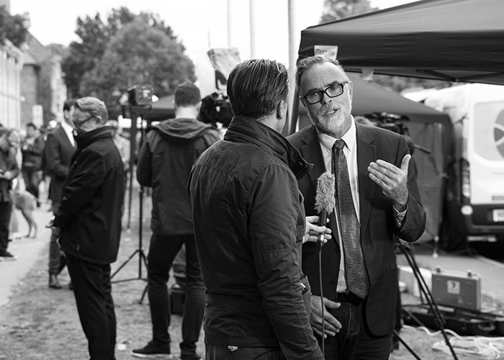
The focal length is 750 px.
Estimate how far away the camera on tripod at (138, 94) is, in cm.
874.2
